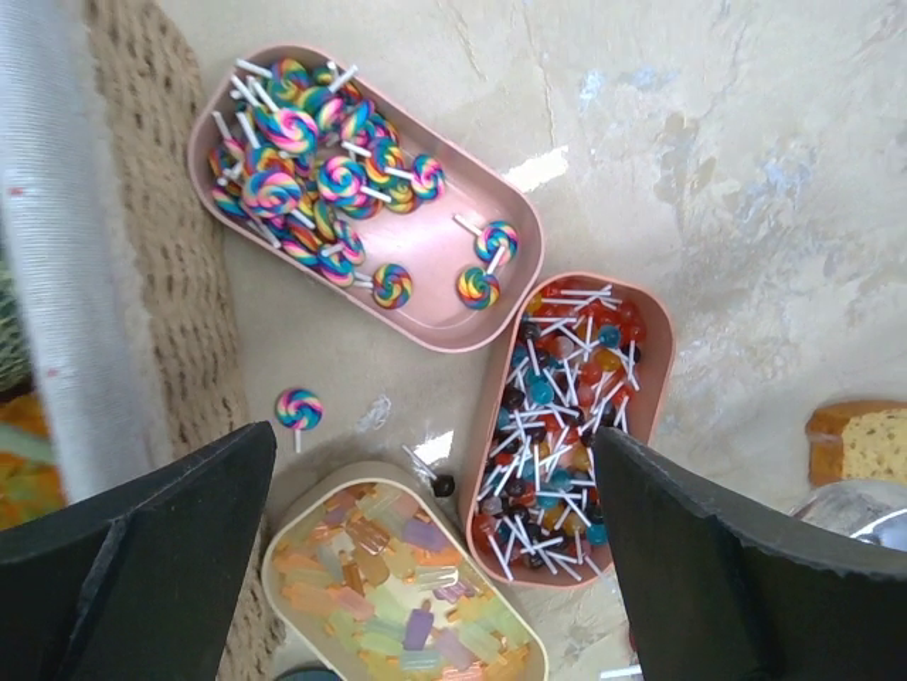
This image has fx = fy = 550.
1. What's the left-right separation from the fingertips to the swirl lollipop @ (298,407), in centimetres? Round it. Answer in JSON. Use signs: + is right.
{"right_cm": -9}
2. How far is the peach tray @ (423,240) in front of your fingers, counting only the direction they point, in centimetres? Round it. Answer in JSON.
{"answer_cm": 19}
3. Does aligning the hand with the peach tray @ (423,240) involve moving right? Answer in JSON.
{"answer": false}
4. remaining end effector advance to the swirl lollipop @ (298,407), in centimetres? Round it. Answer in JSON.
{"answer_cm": 11}
